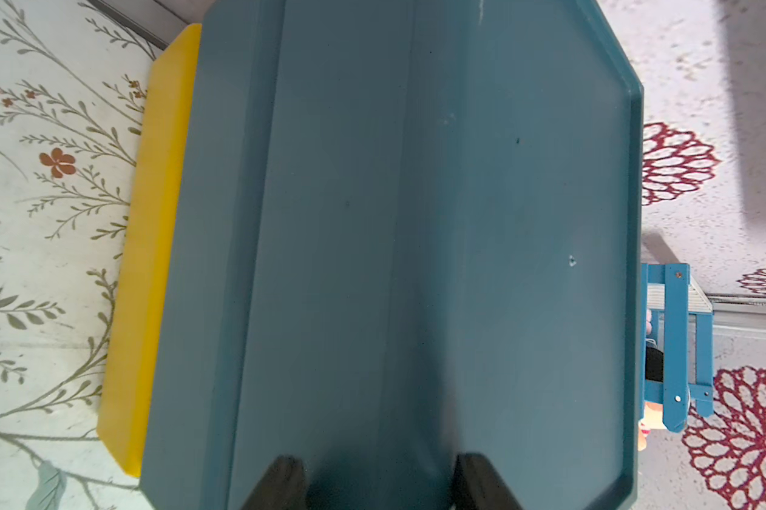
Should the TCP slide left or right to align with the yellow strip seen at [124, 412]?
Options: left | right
left
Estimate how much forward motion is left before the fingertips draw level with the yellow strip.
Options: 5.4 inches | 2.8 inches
2.8 inches
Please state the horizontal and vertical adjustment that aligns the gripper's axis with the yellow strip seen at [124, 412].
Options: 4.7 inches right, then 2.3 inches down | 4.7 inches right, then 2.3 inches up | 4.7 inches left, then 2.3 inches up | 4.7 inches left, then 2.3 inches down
4.7 inches left, then 2.3 inches down
